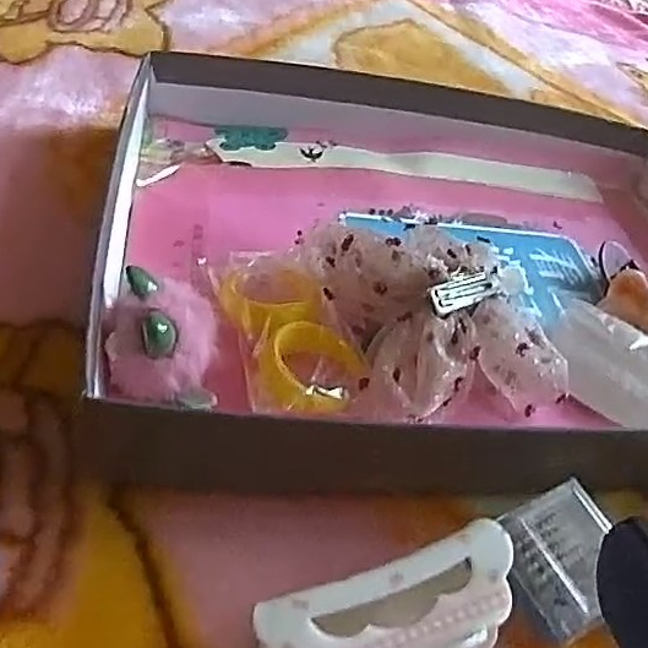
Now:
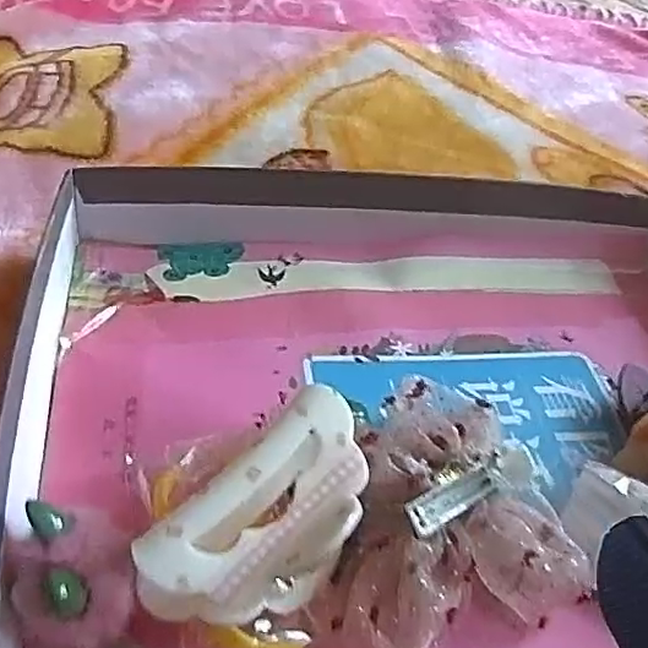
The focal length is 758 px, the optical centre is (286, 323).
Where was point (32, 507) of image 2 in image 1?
[132, 271]
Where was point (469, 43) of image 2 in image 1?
[478, 5]
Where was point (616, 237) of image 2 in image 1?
[602, 157]
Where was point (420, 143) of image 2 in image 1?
[434, 76]
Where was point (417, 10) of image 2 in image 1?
out of view
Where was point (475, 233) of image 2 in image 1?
[481, 139]
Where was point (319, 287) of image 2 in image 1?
[350, 166]
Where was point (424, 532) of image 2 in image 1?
[441, 310]
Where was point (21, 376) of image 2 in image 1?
[115, 187]
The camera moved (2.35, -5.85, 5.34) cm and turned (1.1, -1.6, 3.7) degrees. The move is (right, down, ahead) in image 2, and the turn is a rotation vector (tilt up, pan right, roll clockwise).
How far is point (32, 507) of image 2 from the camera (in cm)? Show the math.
Match in image 1: (132, 271)
Lens distortion: too large to triangulate
Depth ≈ 19.1 cm
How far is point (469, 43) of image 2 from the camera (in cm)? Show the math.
Match in image 1: (478, 5)
Lens distortion: too large to triangulate
Depth ≈ 57.3 cm
